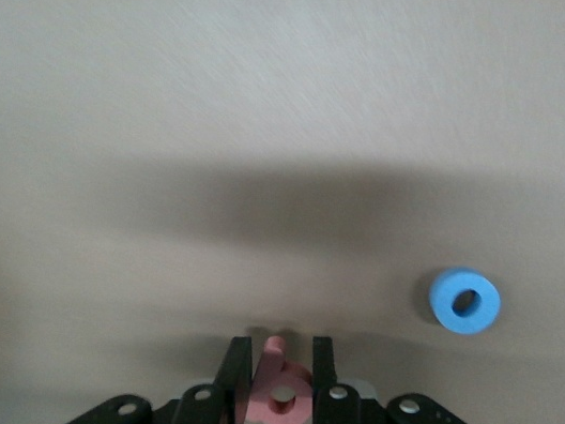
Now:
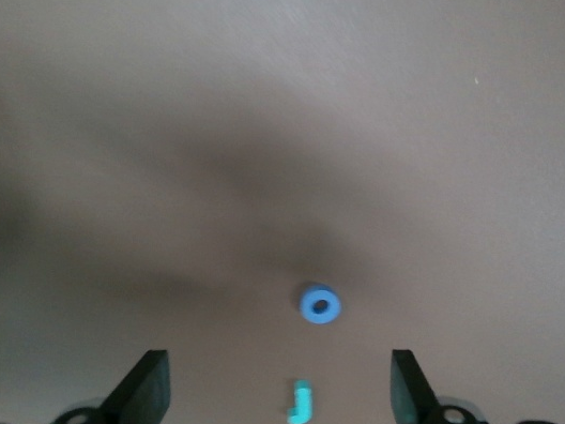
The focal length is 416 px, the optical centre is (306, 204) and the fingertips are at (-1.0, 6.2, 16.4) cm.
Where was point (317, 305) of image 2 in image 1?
[460, 303]
